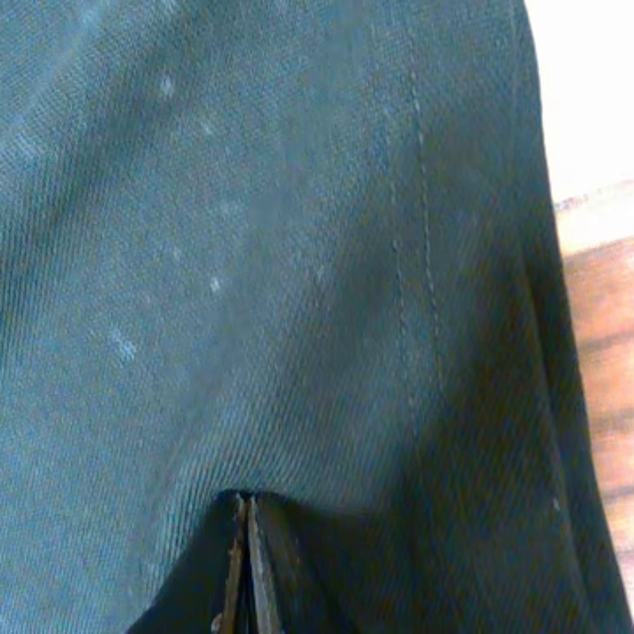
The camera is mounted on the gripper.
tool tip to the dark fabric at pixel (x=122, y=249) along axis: 26 millimetres
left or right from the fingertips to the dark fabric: left
